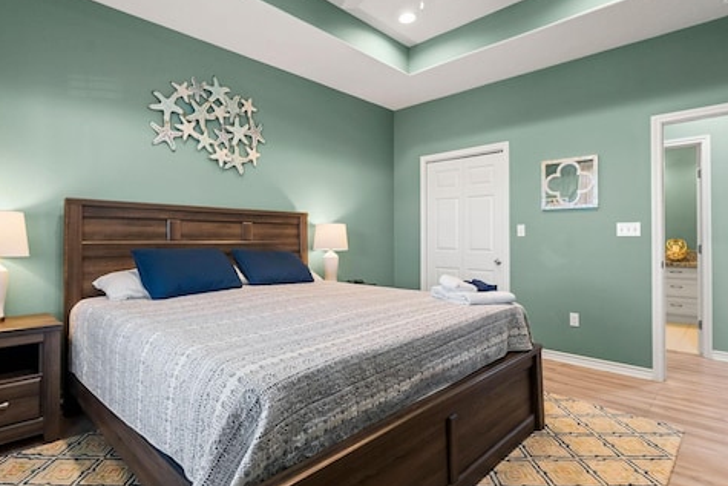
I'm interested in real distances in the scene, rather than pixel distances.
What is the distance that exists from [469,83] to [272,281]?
283 cm

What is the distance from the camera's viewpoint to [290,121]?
12.9ft

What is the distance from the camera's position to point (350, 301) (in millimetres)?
2471

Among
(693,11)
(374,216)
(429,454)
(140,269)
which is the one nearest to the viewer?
(429,454)

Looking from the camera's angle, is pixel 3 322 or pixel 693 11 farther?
pixel 693 11

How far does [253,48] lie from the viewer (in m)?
3.38

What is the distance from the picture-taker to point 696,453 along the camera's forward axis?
7.53 ft

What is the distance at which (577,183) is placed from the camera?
379 centimetres

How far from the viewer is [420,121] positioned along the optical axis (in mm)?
4866

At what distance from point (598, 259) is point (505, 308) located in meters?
1.85

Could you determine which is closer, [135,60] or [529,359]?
[529,359]

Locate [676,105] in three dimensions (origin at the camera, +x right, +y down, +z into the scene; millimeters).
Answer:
(2381, -1063, 3297)

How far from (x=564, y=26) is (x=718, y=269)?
2.74 metres

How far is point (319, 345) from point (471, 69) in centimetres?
332

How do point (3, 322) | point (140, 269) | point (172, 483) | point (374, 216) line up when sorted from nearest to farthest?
point (172, 483)
point (3, 322)
point (140, 269)
point (374, 216)

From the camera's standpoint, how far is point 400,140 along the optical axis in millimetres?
5091

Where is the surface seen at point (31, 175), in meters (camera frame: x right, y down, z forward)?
(-2.09, -0.42, 2.43)

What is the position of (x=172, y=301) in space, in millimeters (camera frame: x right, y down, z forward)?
(-1142, 343, 2377)

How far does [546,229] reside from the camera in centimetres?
397

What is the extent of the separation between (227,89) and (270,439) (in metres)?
3.04

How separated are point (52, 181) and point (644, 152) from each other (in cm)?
436

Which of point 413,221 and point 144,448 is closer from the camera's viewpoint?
point 144,448

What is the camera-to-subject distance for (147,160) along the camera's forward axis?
2.96 meters
